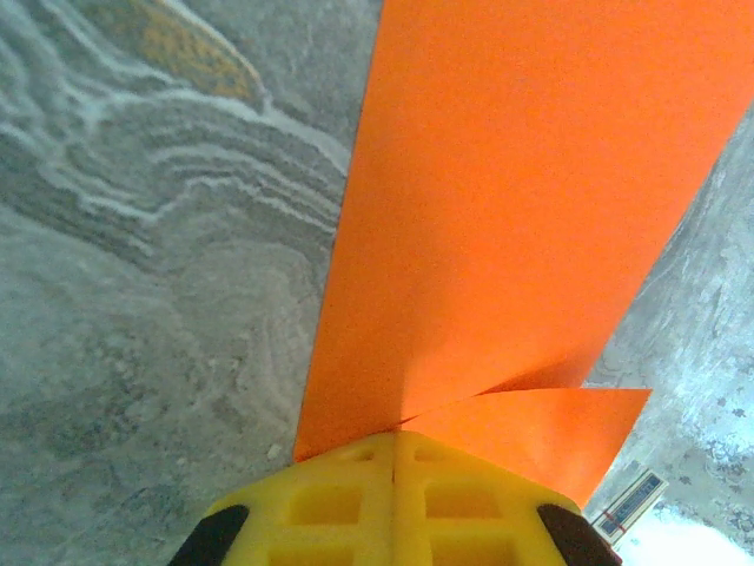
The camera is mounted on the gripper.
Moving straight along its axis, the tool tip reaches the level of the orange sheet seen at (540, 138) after 0.6 centimetres.
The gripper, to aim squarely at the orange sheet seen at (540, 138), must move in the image up.
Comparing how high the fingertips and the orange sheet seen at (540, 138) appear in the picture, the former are lower.
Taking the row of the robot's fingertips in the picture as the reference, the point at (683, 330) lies above it.
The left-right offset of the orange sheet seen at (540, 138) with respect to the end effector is 2.3 centimetres right.
